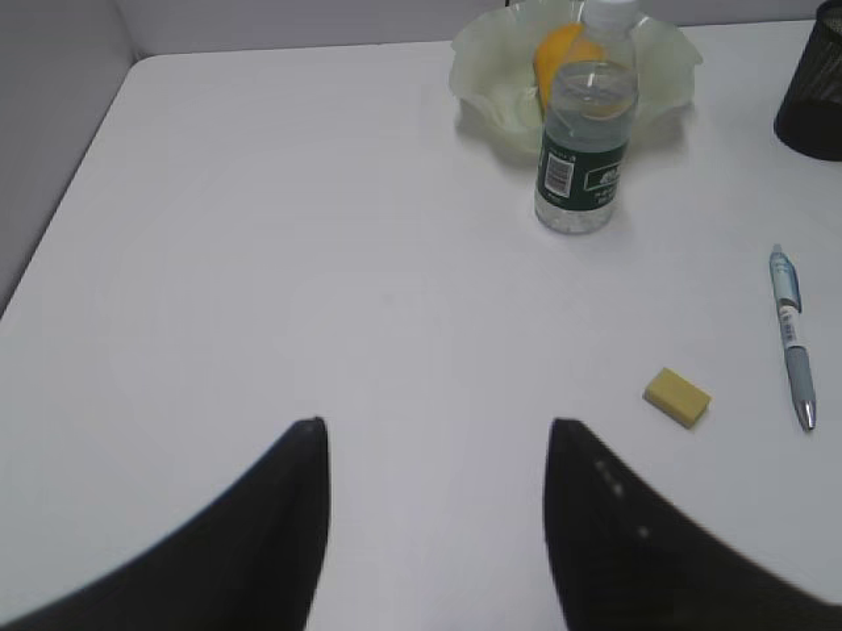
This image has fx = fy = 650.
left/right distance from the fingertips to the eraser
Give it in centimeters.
Right 14.4 cm.

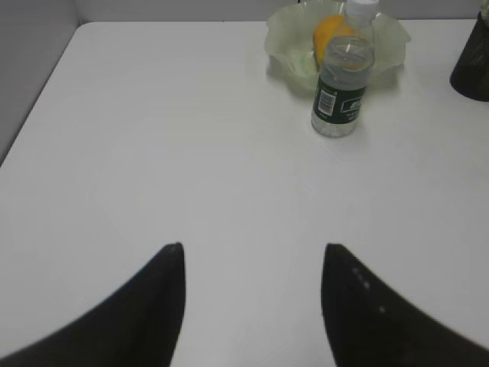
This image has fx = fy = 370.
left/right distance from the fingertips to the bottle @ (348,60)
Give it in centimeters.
Right 10.8 cm.

